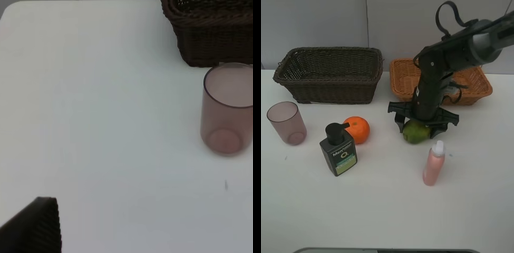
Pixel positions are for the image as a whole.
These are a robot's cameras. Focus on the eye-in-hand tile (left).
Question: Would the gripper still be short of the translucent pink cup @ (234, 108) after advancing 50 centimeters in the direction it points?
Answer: no

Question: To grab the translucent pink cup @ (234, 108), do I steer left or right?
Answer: right

